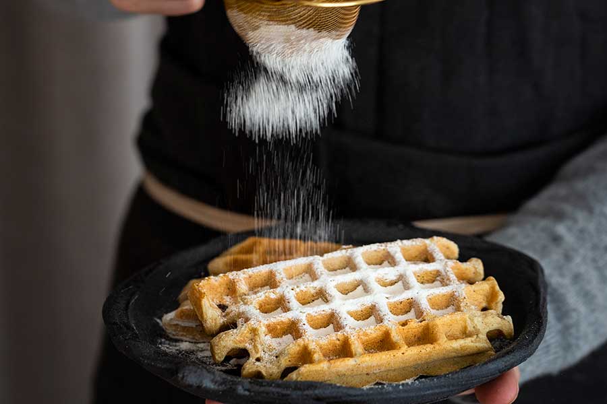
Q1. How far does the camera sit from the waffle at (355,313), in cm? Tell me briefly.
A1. The waffle at (355,313) appears at a camera distance of 63.1 centimeters.

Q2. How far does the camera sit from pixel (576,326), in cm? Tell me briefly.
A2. Pixel (576,326) appears at a camera distance of 72.4 centimeters.

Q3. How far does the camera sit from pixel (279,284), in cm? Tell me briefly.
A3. Pixel (279,284) appears at a camera distance of 65.2 centimeters.

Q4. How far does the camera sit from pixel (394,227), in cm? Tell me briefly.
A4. Pixel (394,227) appears at a camera distance of 71.8 centimeters.

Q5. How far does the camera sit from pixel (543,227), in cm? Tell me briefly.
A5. Pixel (543,227) appears at a camera distance of 75.9 centimeters.

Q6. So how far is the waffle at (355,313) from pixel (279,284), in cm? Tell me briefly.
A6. The actual distance between the waffle at (355,313) and pixel (279,284) is close to 5.0 centimeters.

